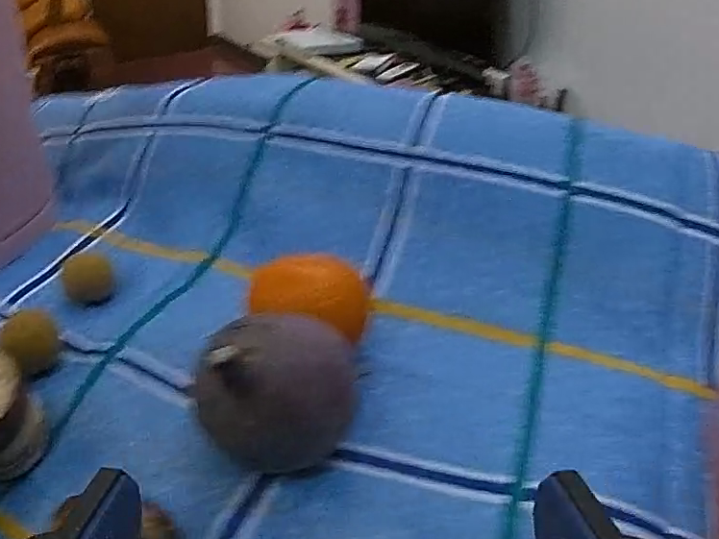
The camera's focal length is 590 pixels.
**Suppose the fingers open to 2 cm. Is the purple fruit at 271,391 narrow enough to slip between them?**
No.

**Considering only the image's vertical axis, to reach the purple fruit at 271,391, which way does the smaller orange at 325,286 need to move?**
Down.

